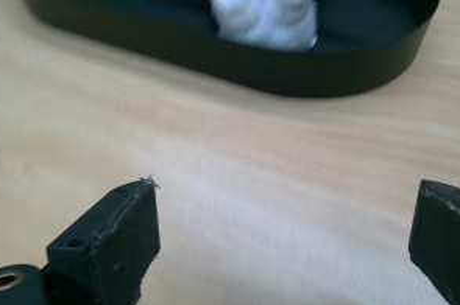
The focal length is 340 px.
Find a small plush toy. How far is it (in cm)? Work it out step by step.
Pixel: (272, 24)
Edge pixels: (219, 24), (315, 24)
Size in pixels = 315 − 219 = 96 px
True size ≈ 5.6 cm
Depth = focal length × true size / size in pixels = 340 × 5.6 / 96 = 19.8 cm
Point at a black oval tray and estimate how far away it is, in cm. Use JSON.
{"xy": [370, 33], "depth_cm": 21.7}
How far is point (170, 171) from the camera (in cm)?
15.6
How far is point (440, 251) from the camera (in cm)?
8.4
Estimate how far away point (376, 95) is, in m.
0.186
